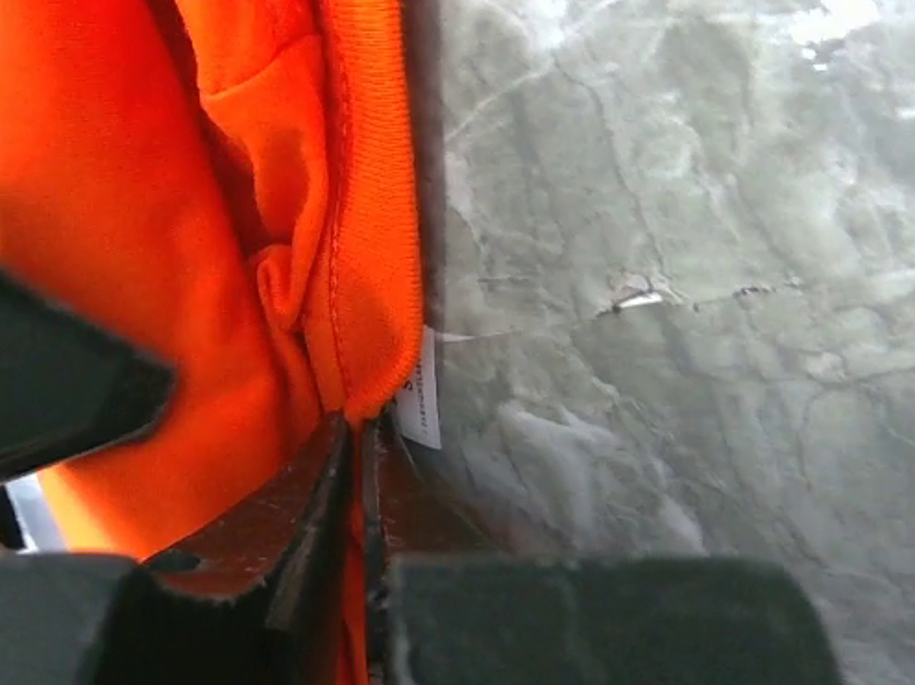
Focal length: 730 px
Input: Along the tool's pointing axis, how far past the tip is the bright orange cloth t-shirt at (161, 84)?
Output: 4 cm ahead.
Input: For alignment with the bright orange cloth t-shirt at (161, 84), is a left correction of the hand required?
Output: Yes
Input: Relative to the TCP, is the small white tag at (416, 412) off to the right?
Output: Yes
